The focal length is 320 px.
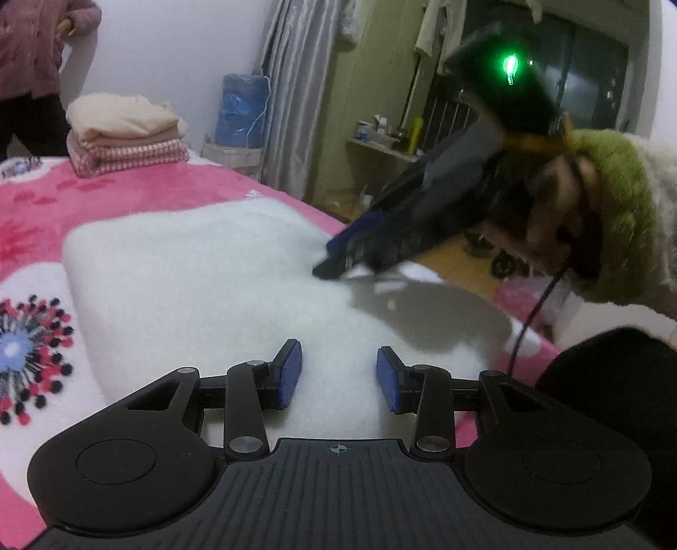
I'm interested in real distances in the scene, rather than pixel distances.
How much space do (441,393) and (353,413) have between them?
0.177 ft

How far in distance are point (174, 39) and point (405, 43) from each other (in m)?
1.452

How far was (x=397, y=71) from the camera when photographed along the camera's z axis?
1.780m

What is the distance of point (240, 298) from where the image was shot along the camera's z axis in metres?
0.169

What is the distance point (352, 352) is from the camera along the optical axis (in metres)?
0.154

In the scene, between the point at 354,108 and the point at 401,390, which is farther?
the point at 354,108

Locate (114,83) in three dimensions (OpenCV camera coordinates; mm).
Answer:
(-991, -848, 919)

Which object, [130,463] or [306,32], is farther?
[306,32]

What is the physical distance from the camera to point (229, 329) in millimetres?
149

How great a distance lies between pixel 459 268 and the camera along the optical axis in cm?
165.0

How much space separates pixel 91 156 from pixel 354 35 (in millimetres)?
1587

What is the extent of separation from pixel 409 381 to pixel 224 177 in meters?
0.493

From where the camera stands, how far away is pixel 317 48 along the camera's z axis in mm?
1211

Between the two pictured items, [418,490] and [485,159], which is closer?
[418,490]

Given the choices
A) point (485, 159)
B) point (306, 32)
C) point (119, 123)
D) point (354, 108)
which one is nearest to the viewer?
point (485, 159)

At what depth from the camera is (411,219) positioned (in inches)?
6.50

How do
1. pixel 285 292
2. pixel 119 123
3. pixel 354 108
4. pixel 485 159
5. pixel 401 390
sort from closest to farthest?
1. pixel 401 390
2. pixel 485 159
3. pixel 285 292
4. pixel 119 123
5. pixel 354 108

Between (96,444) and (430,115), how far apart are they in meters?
3.030

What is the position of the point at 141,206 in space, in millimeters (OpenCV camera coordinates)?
(-260, -92, 348)

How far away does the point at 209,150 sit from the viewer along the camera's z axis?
145.4cm

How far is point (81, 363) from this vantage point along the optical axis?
0.494 ft

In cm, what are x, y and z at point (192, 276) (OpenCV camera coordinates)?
(-8.7, 0.0, 17.3)

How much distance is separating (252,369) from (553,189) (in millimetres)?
182
